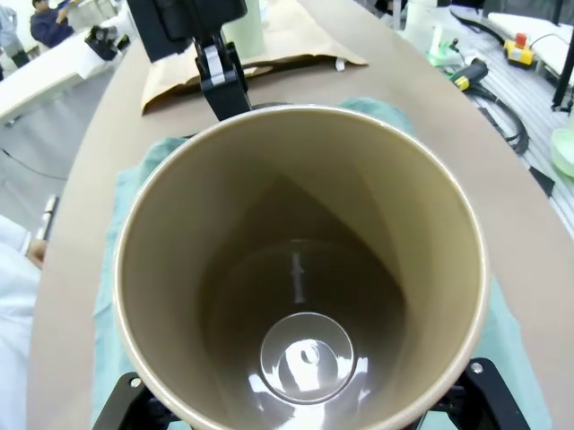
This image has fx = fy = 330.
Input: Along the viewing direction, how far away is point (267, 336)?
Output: 16.6 cm
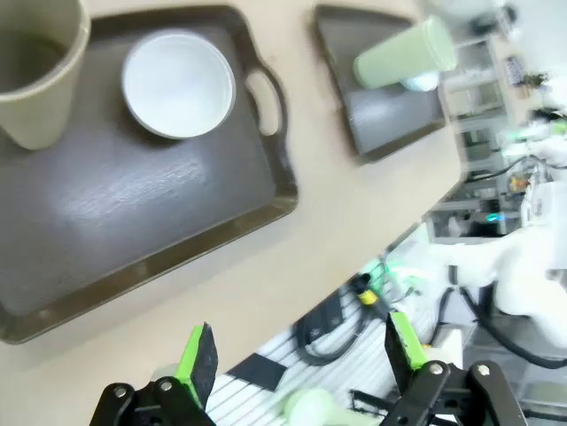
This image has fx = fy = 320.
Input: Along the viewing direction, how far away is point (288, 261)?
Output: 43.2 cm
